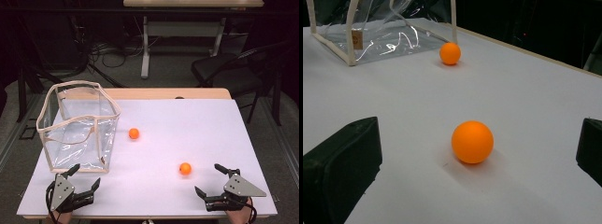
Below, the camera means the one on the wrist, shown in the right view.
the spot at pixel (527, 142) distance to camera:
23 cm
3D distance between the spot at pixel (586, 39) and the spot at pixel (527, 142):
153 cm
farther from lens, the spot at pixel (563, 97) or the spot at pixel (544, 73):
The spot at pixel (544, 73)
